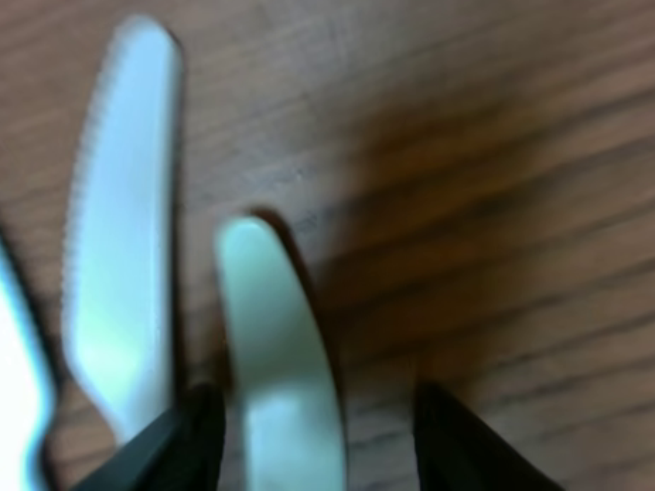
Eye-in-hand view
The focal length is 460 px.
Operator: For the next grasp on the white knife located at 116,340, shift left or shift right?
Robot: left
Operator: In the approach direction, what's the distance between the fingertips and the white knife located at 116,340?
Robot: 0.8 centimetres
